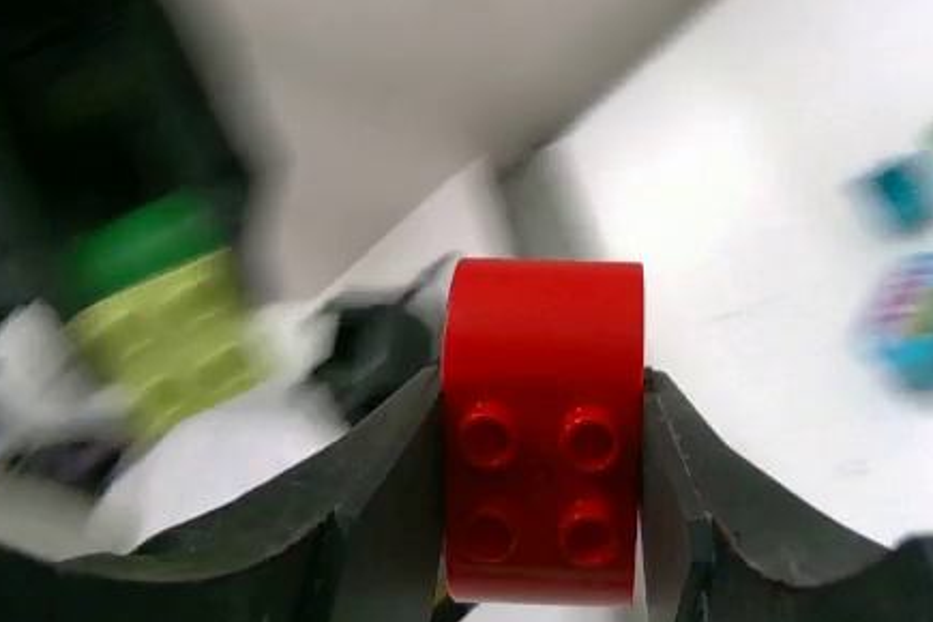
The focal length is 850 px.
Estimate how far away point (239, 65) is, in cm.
66.8
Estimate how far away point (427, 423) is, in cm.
11.9
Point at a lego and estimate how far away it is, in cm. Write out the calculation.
Location: (541, 335)
Endpoints: (535, 602), (545, 261)
Span in pixels = sqrt((545 - 535)**2 + (602 - 261)**2) = 341 px
True span ~ 5.5 cm
Distance from the camera = focal length * true span / span in pixels = 850 * 5.5 / 341 = 13.7 cm
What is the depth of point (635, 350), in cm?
13.0
